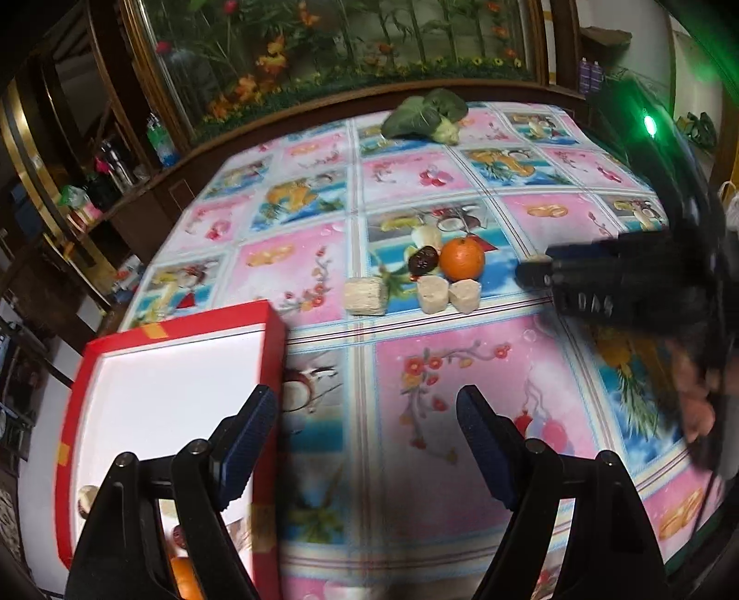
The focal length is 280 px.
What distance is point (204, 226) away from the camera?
357mm

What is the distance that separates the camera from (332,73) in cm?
92.5

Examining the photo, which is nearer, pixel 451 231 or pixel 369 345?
pixel 369 345

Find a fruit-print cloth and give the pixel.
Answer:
(463, 379)

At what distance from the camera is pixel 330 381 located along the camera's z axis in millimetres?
177

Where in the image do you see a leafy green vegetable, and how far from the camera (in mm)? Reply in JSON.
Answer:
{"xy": [427, 115], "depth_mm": 346}

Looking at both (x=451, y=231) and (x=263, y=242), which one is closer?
(x=451, y=231)

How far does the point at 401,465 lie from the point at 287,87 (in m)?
1.407

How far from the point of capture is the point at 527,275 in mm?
167

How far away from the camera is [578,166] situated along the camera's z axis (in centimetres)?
29.0

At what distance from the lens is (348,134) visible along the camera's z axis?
0.449 m

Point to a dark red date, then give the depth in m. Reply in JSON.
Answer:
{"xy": [423, 260], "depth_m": 0.209}

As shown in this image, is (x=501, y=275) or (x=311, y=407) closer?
(x=311, y=407)

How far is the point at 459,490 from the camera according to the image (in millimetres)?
120

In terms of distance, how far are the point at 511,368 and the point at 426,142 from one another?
1.265ft

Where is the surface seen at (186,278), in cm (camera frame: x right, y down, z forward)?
(-21.3, -4.0, 28.7)

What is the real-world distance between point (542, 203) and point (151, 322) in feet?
1.465

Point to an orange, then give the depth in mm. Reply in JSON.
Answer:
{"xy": [463, 259], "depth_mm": 185}

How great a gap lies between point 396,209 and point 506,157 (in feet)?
0.673

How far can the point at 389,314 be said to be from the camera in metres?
0.201

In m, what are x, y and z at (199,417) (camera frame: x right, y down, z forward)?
(-0.115, 0.072, 0.162)
